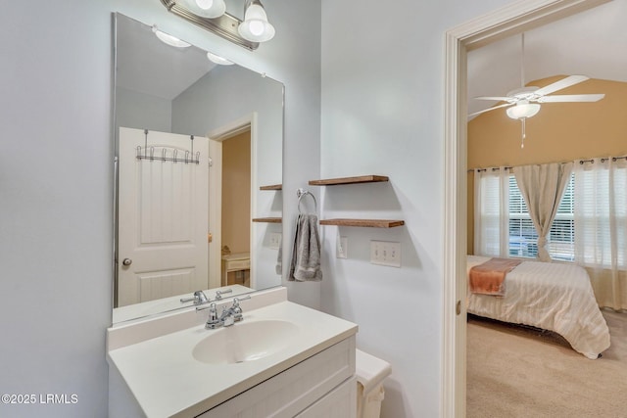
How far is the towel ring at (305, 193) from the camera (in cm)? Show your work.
Opposite edges: (300, 188), (300, 212)
Real span ≈ 13.9 cm
Span in pixels = 212 - 188 = 24 px
Focal length ≈ 270 px
Depth = focal length * real span / span in pixels = 270 * 13.9 / 24 = 156.4 cm
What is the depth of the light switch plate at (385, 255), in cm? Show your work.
Opposite edges: (370, 253), (400, 253)
Real span ≈ 15.1 cm
Span in pixels = 400 - 370 = 30 px
Depth = focal length * real span / span in pixels = 270 * 15.1 / 30 = 135.9 cm
